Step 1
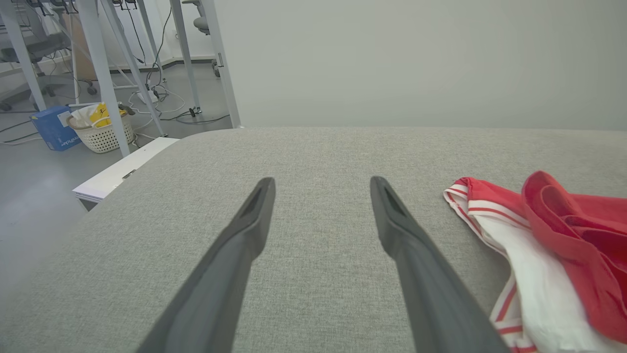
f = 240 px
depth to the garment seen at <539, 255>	17.7 cm
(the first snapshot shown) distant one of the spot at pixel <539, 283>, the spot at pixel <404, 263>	the spot at pixel <539, 283>
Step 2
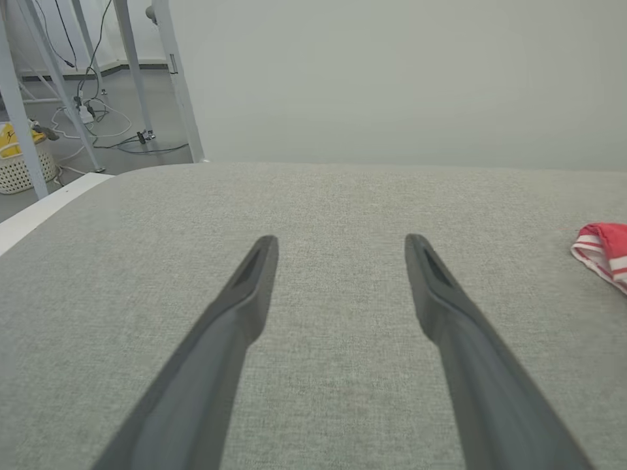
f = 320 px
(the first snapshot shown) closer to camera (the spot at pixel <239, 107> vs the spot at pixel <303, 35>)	the spot at pixel <303, 35>
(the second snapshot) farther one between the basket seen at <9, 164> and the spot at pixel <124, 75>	the spot at pixel <124, 75>
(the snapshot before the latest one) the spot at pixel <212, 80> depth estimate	225.6 cm
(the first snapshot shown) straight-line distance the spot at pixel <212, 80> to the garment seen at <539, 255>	253.1 cm
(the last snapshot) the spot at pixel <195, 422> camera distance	5.8 cm
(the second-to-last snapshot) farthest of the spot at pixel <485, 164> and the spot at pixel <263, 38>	the spot at pixel <263, 38>
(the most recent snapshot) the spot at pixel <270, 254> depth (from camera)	9.6 cm
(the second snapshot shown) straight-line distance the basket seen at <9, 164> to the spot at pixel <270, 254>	152.8 cm
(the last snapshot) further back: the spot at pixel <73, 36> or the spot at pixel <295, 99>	the spot at pixel <73, 36>
